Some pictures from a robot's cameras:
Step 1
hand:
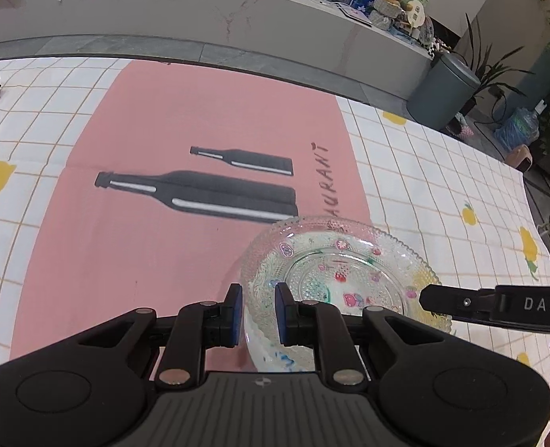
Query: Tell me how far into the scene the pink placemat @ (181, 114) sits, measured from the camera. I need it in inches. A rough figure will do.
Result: 11
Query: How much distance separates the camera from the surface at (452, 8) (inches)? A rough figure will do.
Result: 45
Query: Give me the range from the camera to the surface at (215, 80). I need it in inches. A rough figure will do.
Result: 13
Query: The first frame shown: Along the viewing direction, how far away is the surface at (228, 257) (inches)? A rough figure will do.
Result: 9
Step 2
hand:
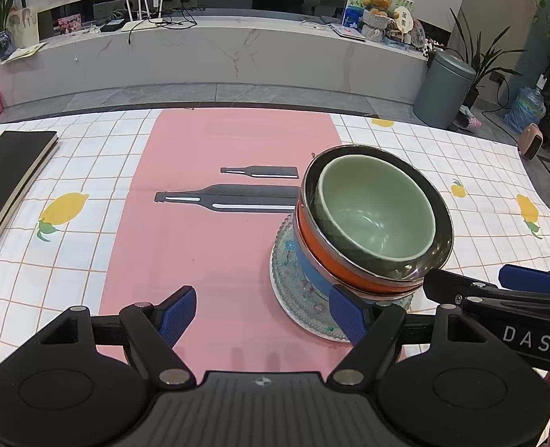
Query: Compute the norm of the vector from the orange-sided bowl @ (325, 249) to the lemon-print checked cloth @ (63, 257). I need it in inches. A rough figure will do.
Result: 11
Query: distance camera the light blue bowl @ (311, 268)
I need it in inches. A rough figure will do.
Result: 8
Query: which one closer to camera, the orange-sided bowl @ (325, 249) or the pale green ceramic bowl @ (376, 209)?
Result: orange-sided bowl
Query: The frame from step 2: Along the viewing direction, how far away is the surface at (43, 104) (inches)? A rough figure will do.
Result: 46
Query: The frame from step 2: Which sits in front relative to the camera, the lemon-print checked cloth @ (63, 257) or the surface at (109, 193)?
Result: lemon-print checked cloth @ (63, 257)
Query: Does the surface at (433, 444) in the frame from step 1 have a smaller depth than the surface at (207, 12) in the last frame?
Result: yep
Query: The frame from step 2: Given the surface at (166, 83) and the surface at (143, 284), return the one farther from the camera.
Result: surface at (166, 83)
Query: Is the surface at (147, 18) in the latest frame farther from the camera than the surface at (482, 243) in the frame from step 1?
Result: yep
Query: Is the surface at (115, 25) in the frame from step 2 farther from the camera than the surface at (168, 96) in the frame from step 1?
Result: yep
